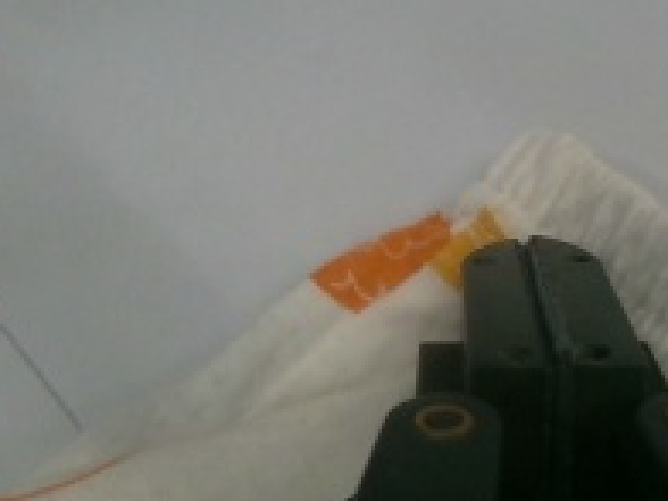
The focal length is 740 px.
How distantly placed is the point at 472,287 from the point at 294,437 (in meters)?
0.030

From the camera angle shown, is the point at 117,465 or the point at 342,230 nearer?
the point at 117,465

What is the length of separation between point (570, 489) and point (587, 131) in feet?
0.237

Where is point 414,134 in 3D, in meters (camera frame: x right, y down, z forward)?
(0.015, -0.021, 0.132)

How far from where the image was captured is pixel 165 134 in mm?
143

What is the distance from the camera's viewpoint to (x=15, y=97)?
0.154 meters

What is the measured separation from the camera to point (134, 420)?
0.116 metres

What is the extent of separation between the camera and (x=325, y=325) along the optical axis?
10.1 centimetres

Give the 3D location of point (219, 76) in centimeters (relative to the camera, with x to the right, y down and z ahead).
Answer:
(-2.1, -3.3, 14.5)

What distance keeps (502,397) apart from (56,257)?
9.3 centimetres

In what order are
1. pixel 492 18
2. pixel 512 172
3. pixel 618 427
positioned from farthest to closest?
1. pixel 492 18
2. pixel 512 172
3. pixel 618 427

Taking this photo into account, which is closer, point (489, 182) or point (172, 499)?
point (172, 499)

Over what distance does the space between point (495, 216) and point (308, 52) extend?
0.058m

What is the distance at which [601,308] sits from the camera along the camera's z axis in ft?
0.266

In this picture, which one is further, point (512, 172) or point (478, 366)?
point (512, 172)

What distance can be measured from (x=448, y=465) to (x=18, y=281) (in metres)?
0.100

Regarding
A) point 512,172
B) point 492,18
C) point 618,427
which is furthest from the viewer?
point 492,18

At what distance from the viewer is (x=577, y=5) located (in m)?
0.134

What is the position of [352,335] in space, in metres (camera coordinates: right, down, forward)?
(0.003, 0.011, 0.100)

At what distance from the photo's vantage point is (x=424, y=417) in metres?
0.070

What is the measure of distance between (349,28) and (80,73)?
53mm

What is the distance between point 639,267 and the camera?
0.309 ft

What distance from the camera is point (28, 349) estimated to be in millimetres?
133
